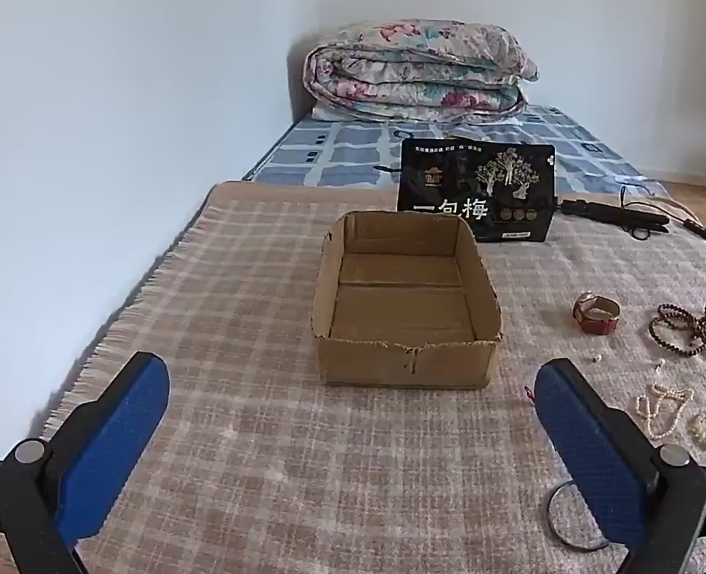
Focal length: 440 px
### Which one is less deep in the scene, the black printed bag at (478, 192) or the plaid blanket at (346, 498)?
plaid blanket

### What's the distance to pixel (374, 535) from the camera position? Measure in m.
0.289

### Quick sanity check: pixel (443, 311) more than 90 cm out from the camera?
no

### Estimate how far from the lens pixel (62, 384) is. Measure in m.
0.400

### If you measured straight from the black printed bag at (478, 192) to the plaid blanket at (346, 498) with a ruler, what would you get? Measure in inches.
18.2

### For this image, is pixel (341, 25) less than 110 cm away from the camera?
no

